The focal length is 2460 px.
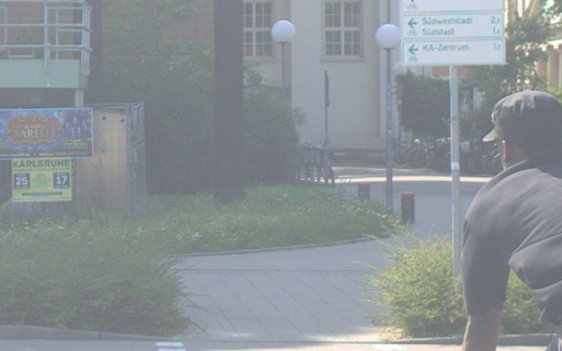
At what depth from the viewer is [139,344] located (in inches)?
888

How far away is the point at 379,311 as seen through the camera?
25585 millimetres

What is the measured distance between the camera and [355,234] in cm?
3542

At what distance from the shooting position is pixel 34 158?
1354 inches

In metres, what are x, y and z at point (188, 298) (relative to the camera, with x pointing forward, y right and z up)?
(24.25, -0.91, -1.21)

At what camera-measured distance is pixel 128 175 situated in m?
35.9

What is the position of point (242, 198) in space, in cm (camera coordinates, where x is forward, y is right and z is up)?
(4179, -65, -38)

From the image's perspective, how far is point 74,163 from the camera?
34.5 metres

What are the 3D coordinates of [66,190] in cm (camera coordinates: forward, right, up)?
(3448, -302, -21)

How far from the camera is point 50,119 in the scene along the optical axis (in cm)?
3443

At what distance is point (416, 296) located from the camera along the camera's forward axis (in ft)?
78.6

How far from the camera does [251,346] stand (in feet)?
74.0
